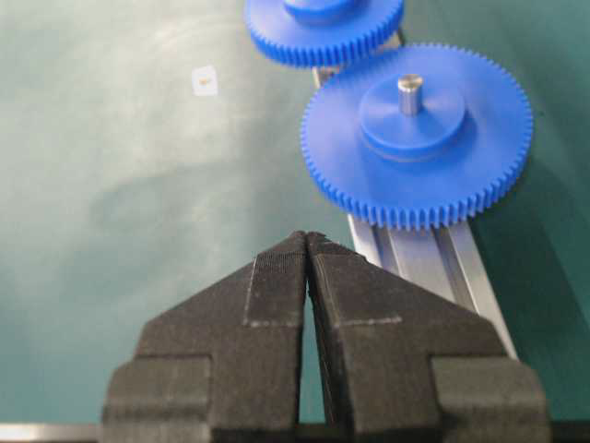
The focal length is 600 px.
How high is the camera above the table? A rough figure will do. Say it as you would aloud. Twenty-nine centimetres.
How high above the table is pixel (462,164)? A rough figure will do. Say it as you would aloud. Five centimetres.
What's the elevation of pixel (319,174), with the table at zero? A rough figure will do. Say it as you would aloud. Five centimetres.
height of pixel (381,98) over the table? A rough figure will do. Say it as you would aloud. Six centimetres.
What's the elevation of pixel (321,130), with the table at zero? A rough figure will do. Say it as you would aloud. Five centimetres.
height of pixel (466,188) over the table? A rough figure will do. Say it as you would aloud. Five centimetres.
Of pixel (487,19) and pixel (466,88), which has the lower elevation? Pixel (487,19).
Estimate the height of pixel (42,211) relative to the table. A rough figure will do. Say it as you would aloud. Zero centimetres.
